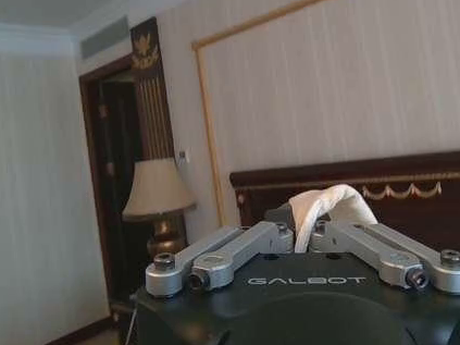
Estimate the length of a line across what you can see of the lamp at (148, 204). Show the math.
True span ≈ 31.9 cm
Endpoints: (128, 199), (180, 212)
Span in the image = sqrt((180 - 128)^2 + (212 - 199)^2) = 54 px
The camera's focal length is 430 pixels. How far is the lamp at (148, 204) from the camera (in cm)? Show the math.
Depth = focal length * true span / span in the image = 430 * 31.9 / 54 = 254.0 cm
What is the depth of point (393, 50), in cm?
182.9
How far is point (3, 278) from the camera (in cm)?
302.0
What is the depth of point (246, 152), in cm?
240.1
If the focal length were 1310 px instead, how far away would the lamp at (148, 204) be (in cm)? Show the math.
Depth = focal length * true span / span in the image = 1310 * 31.9 / 54 = 773.9 cm
